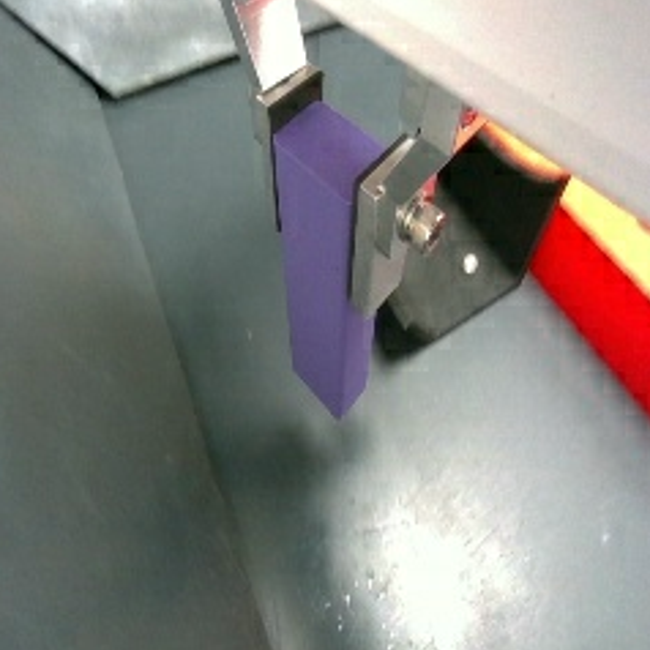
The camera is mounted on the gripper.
Is pixel 118,181 nearer the camera than pixel 173,411, or is it the reverse? -> pixel 173,411
please estimate depth for pixel 561,476 -> roughly 24.1 cm
Distance of pixel 61,411 from the lens? -> roughly 18.2 cm
What's the spatial distance between pixel 192,167 and pixel 173,411? -> roughly 17.9 cm
What's the depth to pixel 192,167? -> roughly 34.7 cm
I need to know if pixel 36,126 is closer than 60 cm to the camera. Return a boolean. -> true
